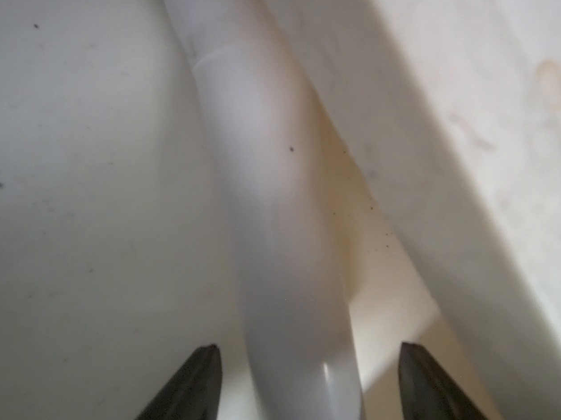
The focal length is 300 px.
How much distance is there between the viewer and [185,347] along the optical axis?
0.376 ft

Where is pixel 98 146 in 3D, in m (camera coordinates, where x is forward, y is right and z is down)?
(0.103, -0.059, -0.020)

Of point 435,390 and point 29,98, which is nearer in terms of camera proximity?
point 435,390

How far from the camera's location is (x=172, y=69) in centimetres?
10.6

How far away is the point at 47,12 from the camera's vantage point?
0.321ft

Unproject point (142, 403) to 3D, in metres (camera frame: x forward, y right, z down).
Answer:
(0.114, -0.048, 0.063)

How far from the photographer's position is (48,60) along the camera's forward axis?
0.099 metres

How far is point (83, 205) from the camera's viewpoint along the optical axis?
0.104 meters

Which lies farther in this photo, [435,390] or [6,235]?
[6,235]

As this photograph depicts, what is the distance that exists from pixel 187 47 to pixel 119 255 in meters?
0.068

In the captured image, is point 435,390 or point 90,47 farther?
point 90,47

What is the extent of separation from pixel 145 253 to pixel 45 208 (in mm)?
32

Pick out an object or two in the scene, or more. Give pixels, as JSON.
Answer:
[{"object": "white tapered rod", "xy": [272, 164]}]

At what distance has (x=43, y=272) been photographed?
0.340 ft

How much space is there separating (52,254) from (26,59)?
0.058 m

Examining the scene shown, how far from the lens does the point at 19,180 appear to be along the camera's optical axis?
99 millimetres

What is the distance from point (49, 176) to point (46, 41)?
40mm

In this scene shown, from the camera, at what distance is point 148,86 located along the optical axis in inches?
4.14
